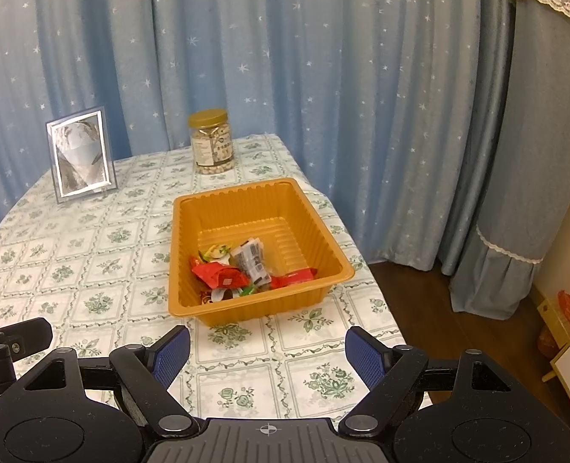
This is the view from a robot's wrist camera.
Along the camera's viewing axis, the snacks at pixel (244, 265) are 0.437 metres out.
The distance between the lens and the orange tray at pixel (184, 259) is 0.415 metres.
The spot at (280, 127) lies at roughly 1.000 metres from the camera.
distance from the snacks at pixel (244, 265) to the orange tray at pixel (184, 259) is roughly 0.083 metres
The spot at (273, 376) appears at a camera distance of 0.322 metres.
The image puts the spot at (318, 72) at a depth of 0.955 metres.
